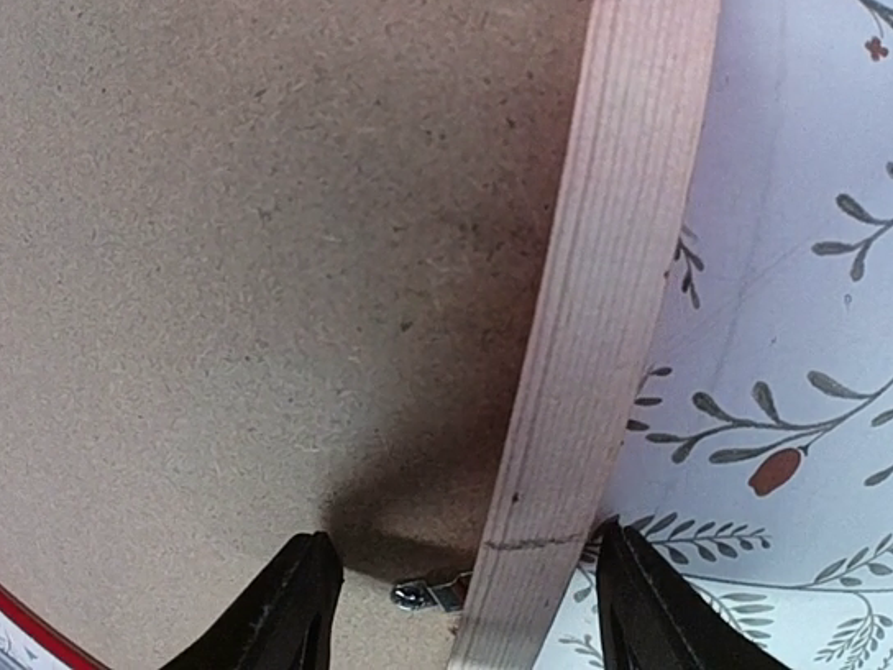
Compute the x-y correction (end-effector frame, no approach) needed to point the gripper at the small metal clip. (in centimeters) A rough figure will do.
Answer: left by 1 cm; down by 2 cm
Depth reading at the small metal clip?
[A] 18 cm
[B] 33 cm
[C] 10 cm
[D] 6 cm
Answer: C
